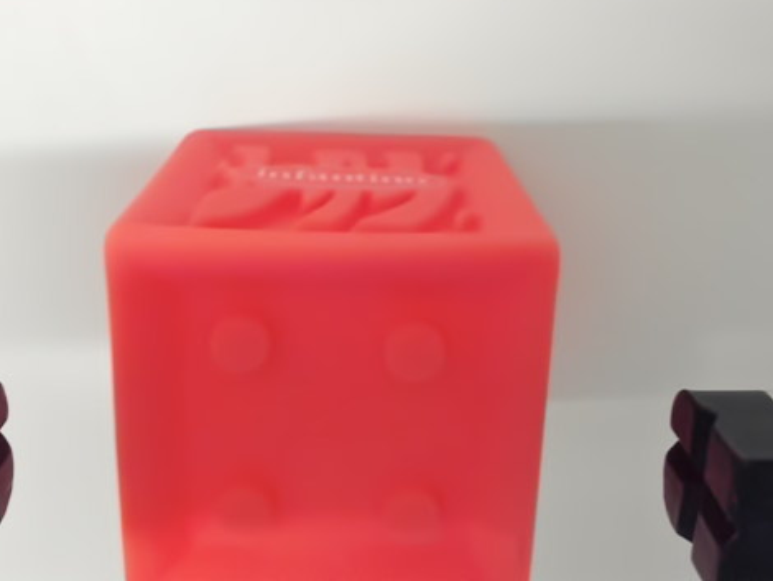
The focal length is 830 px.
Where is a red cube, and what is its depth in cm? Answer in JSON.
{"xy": [333, 300], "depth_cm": 9.9}
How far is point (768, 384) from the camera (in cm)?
15.8
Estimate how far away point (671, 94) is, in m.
0.14
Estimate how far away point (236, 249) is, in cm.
9.8
